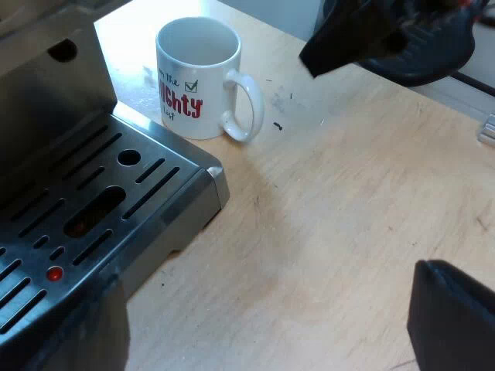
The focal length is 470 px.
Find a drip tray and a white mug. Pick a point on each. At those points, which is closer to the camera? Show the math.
Drip tray: at (122, 195), depth ≈ 37.4 cm
White mug: at (198, 49), depth ≈ 48.6 cm
Depths: 37.4 < 48.6
Closer to the camera: drip tray
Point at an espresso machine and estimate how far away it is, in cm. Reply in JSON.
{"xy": [107, 193], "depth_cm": 37.1}
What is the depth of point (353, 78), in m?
0.59
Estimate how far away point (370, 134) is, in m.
0.53
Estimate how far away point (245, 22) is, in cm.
63.6
